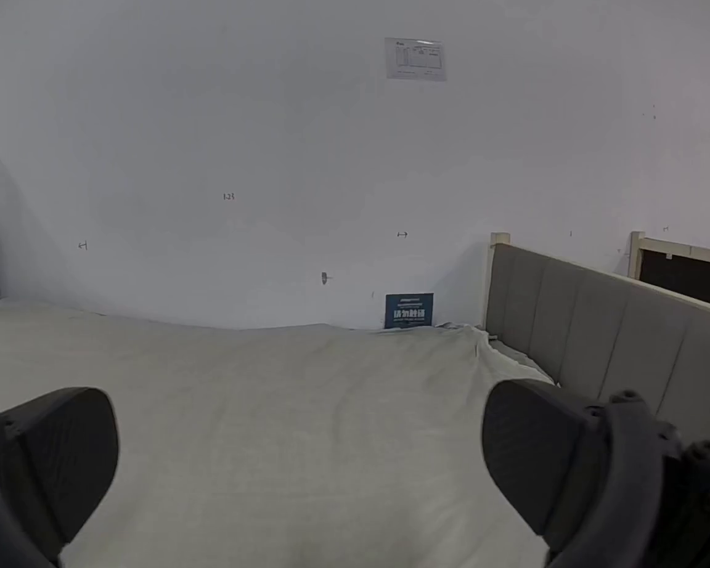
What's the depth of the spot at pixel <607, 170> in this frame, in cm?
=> 126.1 cm
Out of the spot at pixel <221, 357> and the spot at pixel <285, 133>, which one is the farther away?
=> the spot at pixel <285, 133>
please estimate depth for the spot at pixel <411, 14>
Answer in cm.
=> 103.2 cm
